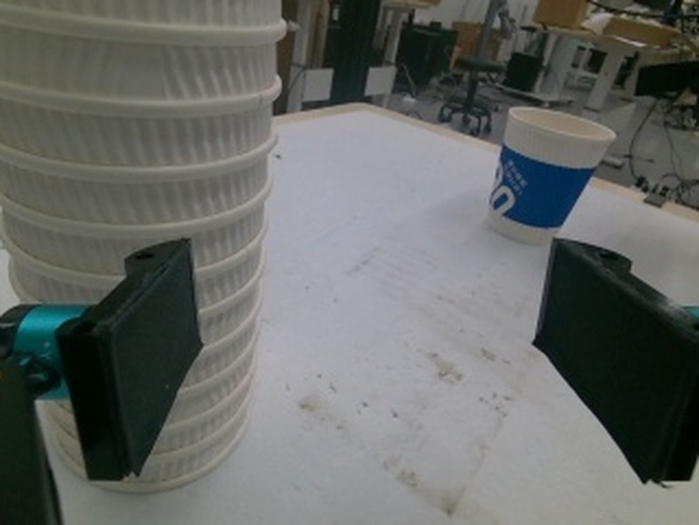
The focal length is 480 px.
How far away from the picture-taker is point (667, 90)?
0.368 metres

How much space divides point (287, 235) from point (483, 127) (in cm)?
342.1

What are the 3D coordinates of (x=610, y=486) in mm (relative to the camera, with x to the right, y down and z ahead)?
(108, 93, 201)

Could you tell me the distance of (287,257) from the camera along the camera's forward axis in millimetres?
312

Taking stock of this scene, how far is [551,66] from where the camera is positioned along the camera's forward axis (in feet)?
15.707

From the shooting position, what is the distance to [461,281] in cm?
32.3

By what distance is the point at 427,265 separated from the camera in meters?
0.334

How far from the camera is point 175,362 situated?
0.091 meters

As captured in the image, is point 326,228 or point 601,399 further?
point 326,228

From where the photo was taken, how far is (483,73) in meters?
3.290

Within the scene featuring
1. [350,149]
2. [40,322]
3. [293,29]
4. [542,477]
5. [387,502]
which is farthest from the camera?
[293,29]

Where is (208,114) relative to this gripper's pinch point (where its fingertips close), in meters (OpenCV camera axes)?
(-0.036, -0.041, -0.008)

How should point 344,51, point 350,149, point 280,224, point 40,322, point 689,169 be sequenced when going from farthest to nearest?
point 689,169 > point 344,51 > point 350,149 > point 280,224 > point 40,322

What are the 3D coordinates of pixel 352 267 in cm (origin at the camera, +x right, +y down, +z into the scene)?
(0.2, 0.4, 31.4)

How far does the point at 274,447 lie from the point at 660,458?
0.477ft

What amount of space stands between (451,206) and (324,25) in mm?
2151

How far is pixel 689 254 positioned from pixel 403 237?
26.7 cm

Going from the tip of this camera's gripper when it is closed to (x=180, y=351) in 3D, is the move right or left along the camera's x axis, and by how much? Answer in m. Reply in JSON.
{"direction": "left", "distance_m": 0.038}

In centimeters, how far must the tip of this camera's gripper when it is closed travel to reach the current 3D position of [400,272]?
20.9

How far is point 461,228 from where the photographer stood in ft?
1.298

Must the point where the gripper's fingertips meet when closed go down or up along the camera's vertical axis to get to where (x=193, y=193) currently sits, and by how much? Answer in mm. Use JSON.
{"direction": "up", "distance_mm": 24}

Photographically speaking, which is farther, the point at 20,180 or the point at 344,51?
the point at 344,51

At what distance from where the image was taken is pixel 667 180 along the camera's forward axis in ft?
9.290

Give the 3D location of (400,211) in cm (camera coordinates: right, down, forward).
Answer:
(4.3, -4.3, 40.4)

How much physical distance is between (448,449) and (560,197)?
24.1 cm
